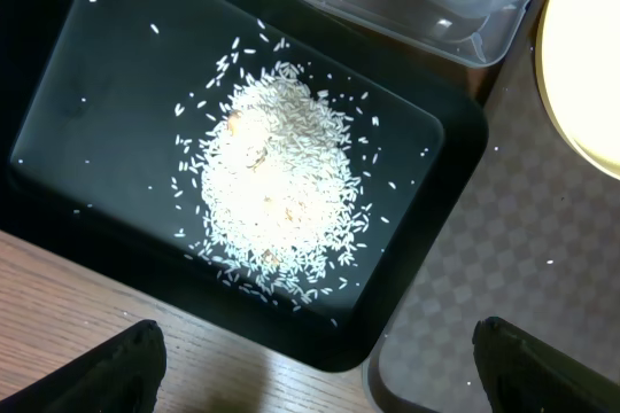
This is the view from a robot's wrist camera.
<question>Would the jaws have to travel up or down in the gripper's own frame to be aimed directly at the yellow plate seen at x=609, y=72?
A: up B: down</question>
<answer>A</answer>
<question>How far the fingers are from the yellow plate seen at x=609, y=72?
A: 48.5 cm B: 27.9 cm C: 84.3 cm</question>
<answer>B</answer>
